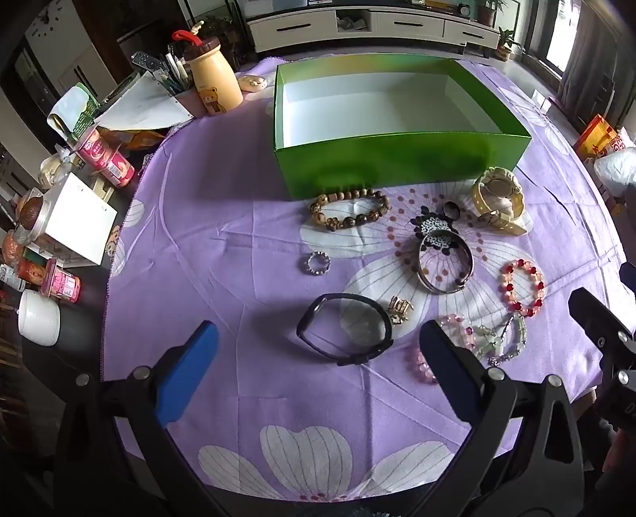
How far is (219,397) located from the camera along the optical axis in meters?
0.177

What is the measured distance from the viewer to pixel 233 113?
0.347 m

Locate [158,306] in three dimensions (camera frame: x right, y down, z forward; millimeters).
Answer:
(-173, 59, 220)

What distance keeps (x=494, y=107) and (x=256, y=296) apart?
360 millimetres

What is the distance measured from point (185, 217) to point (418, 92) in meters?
0.398

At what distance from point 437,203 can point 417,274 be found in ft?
0.270

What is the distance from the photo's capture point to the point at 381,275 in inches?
8.18

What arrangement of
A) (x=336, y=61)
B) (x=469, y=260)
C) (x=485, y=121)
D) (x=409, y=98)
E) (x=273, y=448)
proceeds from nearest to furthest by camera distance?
(x=273, y=448) → (x=469, y=260) → (x=485, y=121) → (x=336, y=61) → (x=409, y=98)

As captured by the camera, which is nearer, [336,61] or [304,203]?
[304,203]

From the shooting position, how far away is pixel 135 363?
7.64 inches

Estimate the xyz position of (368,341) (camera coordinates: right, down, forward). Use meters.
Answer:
(0.041, 0.072, 0.186)

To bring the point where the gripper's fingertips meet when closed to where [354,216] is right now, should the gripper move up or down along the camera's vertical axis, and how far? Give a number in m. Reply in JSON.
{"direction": "up", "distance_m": 0.070}

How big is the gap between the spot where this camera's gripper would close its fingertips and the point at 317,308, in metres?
0.063

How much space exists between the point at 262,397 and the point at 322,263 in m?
0.130

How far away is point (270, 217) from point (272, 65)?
0.408 metres

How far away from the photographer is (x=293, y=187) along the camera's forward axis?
0.230m

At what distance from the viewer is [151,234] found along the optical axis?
26.3 centimetres

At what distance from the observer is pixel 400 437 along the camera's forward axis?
0.147 metres

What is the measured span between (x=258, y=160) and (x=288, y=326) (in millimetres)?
203

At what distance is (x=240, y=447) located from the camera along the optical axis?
157 mm

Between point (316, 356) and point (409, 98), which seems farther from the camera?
point (409, 98)

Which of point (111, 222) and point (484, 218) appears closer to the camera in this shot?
point (484, 218)

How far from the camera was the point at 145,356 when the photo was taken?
0.197 metres

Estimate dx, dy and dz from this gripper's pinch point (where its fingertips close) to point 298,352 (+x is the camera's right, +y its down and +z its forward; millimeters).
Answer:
(-15, 48, 58)

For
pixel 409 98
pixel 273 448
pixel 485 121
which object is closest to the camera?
pixel 273 448

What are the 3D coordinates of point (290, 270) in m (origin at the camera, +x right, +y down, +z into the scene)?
(-0.024, 0.017, 0.220)

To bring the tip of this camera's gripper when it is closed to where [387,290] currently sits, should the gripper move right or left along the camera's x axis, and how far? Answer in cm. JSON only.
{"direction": "right", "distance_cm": 6.0}
